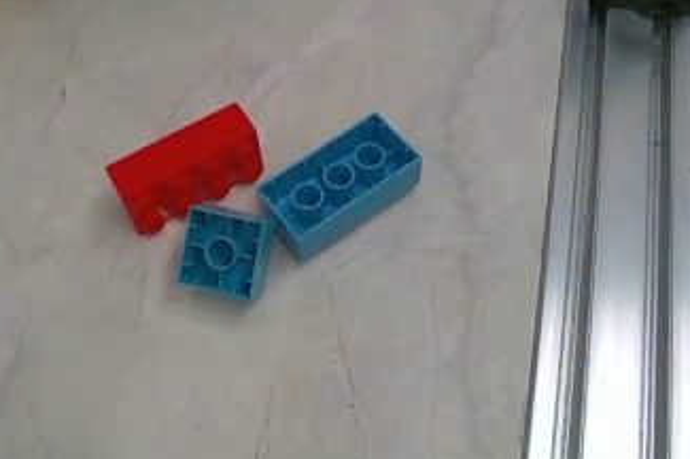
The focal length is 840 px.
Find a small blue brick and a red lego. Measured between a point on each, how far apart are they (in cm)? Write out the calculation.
Small blue brick: at (359, 173), depth ≈ 34.9 cm
Red lego: at (194, 164), depth ≈ 34.7 cm
Difference across the image ≈ 6.9 cm
Depth difference = 34.9 − 34.7 = 0.2 cm
Straight-line distance = √(difference across the image² + depth difference²) = √(6.9² + 0.2²) = 6.9 cm
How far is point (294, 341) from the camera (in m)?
0.332
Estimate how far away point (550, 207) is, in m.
0.354
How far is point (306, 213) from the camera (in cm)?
34.0
